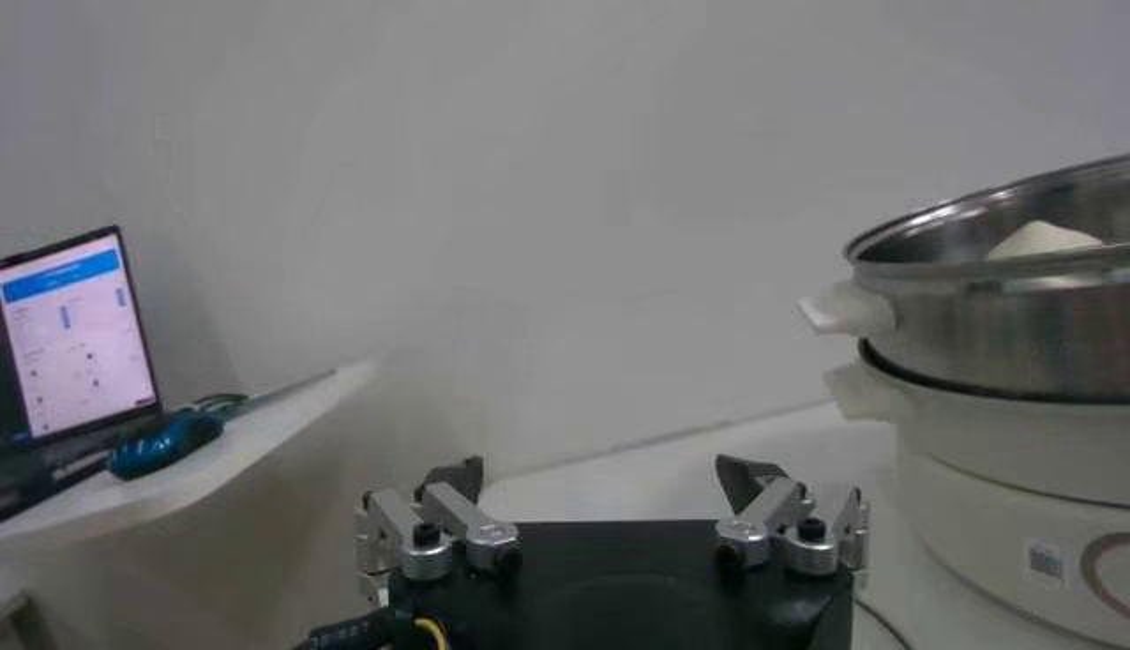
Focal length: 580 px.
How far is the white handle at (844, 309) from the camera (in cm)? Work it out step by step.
Actual size ≈ 5.9 cm
Endpoints: (800, 309), (892, 309)
Apparent size = 892 − 800 = 92 px
Depth = focal length × actual size ÷ apparent size = 580 × 5.9 ÷ 92 = 37.2 cm
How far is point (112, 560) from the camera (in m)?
0.87
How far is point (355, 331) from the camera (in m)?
0.75
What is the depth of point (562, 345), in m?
0.73
